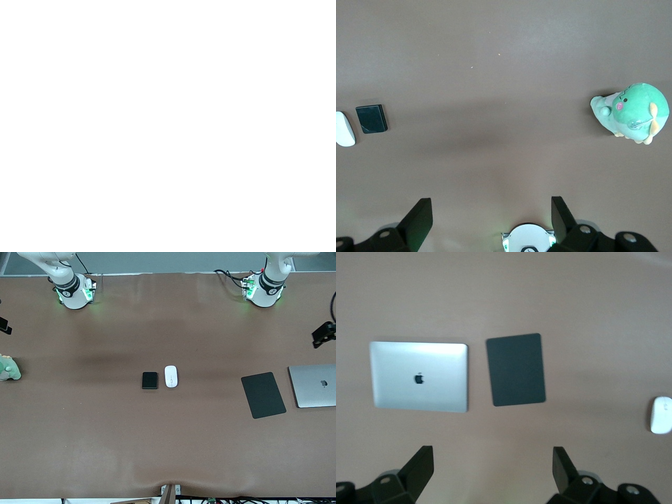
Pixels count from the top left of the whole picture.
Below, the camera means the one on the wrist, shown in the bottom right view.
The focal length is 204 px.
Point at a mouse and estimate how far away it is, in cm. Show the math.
Position in the image: (661, 414)
Edge pixels: (660, 396), (660, 434)
Apparent size = 434 - 396 = 38 px
Real size ≈ 11.2 cm
Depth = focal length · real size / apparent size = 204 · 11.2 / 38 = 60.1 cm
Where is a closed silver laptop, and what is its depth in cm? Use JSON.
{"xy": [419, 376], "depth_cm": 63.2}
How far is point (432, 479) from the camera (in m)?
0.691
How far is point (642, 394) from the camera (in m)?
0.600
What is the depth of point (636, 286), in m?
0.557
